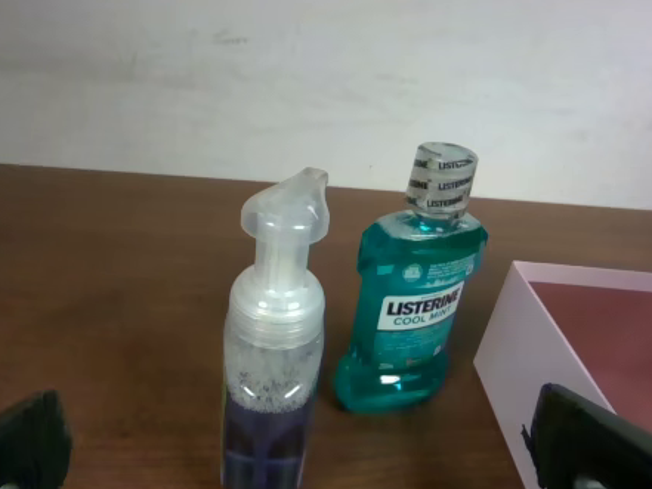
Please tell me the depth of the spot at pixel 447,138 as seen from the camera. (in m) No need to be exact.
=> 0.61 m
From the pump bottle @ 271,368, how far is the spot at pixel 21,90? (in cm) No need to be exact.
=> 53 cm
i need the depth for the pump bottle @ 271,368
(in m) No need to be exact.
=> 0.20 m
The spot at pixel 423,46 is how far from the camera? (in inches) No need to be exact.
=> 22 in
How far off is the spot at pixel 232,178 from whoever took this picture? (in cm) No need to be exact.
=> 61 cm
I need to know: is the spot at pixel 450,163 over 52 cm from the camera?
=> No
